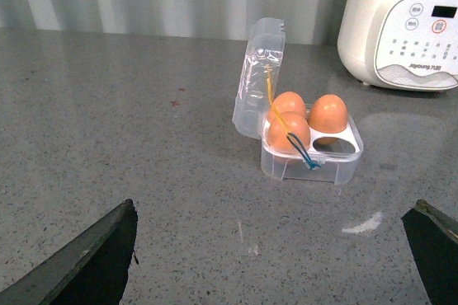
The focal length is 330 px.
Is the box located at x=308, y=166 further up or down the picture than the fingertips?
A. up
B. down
A. up
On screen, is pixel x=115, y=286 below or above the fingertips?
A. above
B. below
B. below
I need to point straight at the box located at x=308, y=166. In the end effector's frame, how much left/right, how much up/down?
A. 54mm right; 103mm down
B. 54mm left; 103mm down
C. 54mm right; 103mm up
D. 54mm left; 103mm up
A. 54mm right; 103mm down
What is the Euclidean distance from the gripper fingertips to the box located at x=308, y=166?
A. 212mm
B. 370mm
A. 212mm
